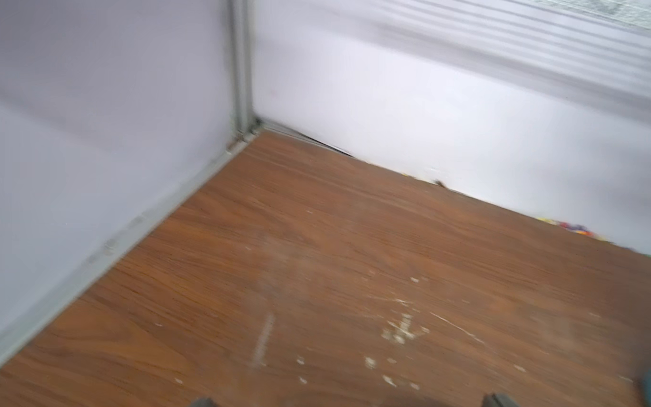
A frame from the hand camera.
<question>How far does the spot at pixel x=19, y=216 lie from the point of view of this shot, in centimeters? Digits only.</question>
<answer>29.6</answer>
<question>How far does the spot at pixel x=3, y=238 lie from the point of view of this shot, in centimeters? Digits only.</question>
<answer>28.5</answer>
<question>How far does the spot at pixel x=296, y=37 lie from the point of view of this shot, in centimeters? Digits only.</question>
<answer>52.2</answer>
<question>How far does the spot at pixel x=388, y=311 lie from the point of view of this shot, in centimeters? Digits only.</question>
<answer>33.2</answer>
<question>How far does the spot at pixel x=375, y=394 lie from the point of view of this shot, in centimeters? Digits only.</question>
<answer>26.6</answer>
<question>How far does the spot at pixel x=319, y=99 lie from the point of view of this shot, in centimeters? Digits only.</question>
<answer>55.6</answer>
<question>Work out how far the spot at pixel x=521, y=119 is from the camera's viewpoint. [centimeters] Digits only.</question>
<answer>46.1</answer>
